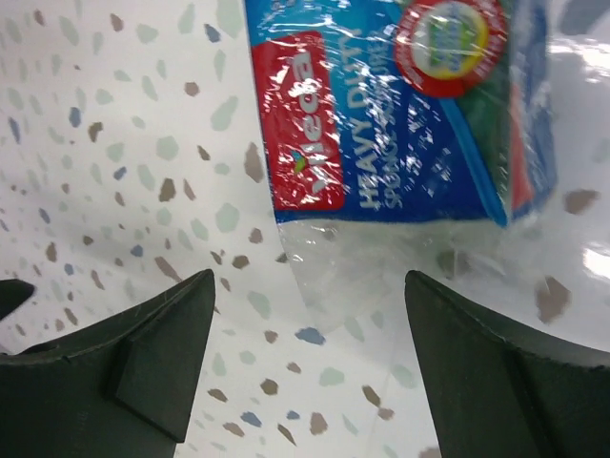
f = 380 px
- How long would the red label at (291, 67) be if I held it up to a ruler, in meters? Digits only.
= 0.051
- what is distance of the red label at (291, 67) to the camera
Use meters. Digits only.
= 0.108
